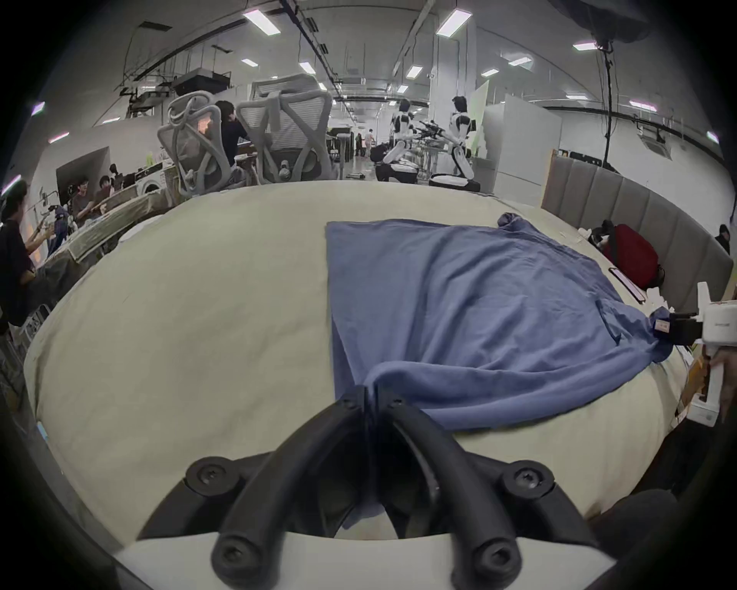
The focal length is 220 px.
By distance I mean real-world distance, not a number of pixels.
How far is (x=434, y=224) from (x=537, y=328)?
0.308 metres

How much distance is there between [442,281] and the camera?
26.3 centimetres

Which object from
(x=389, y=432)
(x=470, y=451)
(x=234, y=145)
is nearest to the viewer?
(x=389, y=432)

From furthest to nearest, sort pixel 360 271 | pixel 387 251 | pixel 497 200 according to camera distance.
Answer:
pixel 497 200
pixel 387 251
pixel 360 271

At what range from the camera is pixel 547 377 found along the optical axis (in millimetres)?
140

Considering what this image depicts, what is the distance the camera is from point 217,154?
954 millimetres

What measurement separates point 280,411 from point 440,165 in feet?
13.762

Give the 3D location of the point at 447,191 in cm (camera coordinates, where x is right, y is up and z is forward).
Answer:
(33.7, 44.9, 84.2)

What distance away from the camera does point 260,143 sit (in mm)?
890

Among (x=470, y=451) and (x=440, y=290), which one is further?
(x=440, y=290)

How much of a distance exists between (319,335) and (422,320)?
0.101 metres

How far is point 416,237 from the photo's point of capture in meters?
0.371

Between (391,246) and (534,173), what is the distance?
3.492m

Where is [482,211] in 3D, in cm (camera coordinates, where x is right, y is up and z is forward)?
(36.9, 27.5, 62.2)

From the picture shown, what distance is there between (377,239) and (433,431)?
1.069ft

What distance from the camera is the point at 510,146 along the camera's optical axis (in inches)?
84.04

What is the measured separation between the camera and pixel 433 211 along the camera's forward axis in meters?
0.551

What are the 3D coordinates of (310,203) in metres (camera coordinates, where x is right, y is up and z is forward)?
(-0.163, 0.258, 0.562)

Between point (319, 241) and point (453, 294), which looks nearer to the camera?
point (453, 294)

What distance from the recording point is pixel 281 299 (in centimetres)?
23.6

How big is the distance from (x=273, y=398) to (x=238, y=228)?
415mm

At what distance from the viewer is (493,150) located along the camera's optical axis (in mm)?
2436

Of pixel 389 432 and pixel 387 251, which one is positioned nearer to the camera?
pixel 389 432
